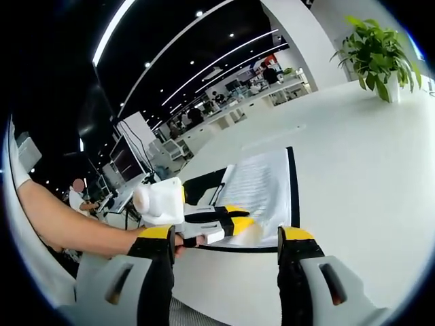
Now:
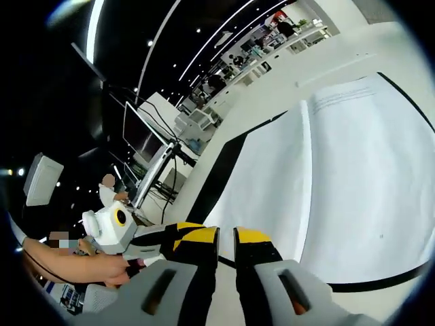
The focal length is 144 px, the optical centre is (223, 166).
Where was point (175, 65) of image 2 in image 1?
[162, 90]
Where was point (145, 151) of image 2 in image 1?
[125, 173]
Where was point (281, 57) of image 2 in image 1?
[255, 106]
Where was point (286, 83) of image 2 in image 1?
[236, 144]
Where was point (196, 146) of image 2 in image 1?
[163, 173]
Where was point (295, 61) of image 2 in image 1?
[255, 120]
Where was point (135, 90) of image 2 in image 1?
[121, 105]
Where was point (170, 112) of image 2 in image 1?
[147, 135]
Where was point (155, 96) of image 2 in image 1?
[137, 116]
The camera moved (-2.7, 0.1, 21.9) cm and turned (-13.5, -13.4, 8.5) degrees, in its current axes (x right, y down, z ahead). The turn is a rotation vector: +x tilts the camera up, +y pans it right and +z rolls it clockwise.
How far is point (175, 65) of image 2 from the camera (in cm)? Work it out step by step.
Same point in image 1: (162, 90)
Lens distortion: too large to triangulate
Depth by eye ≈ 363.9 cm
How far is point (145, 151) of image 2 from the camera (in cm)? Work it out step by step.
Same point in image 1: (125, 173)
Lens distortion: too large to triangulate
Depth by eye ≈ 61.2 cm
